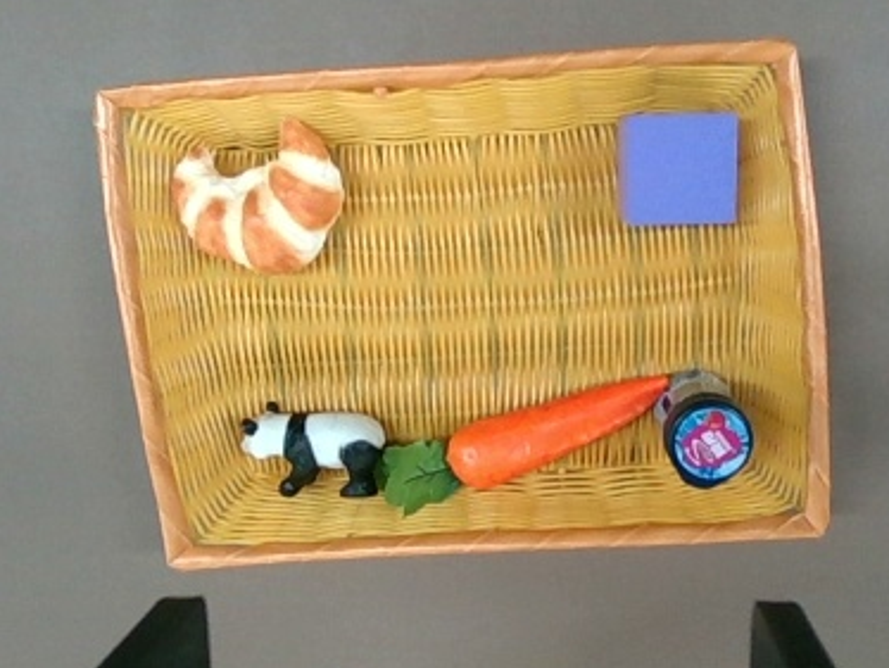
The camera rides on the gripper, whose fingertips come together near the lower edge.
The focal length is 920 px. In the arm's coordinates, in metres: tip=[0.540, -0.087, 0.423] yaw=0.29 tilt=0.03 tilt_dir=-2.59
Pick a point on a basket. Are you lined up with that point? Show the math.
Basket: pixel (478, 284)
Where the gripper would land: (541, 341)
Error right in the image ≈ -0.039 m
Error up in the image ≈ 0.037 m
Image right, in the arm's axes = (cos(yaw), sin(yaw)) = (cos(0.29), sin(0.29)) = (0.958, 0.286)
Image up, in the arm's axes = (-sin(yaw), cos(yaw)) = (-0.286, 0.958)
Move = error right * image right + error up * image up = -0.039 * (0.958, 0.286) + 0.037 * (-0.286, 0.958) = (-0.048, 0.024) m
New position = tip + move = (0.540, -0.087) + (-0.048, 0.024) = (0.492, -0.063) m
Length of the move = sqrt((-0.048)^2 + 0.024^2) = 0.054 m
Lined up (within 0.02 m)? 0.054 >= 0.02, so no
